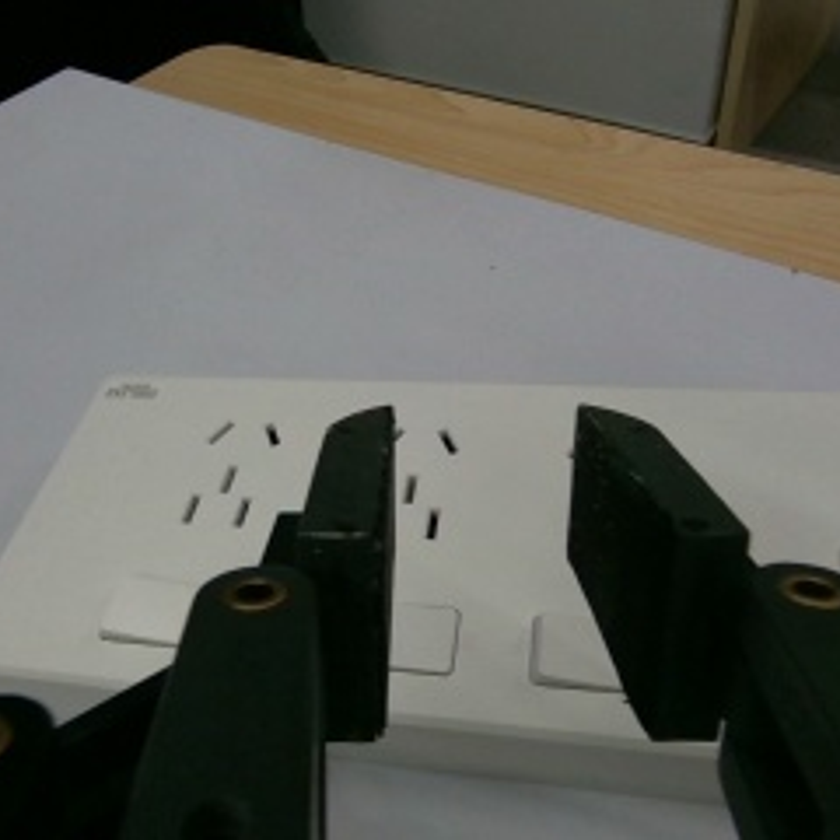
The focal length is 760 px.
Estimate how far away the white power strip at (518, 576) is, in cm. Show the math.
True size ≈ 8.6 cm
Endpoints: (513, 774), (523, 389)
Apparent size = sqrt((523 - 513)^2 + (774 - 389)^2) = 385 px
Distance = focal length * true size / apparent size = 760 * 8.6 / 385 = 17.0 cm
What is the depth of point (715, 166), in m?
0.325
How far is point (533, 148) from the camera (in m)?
0.352
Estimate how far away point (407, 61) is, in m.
1.565
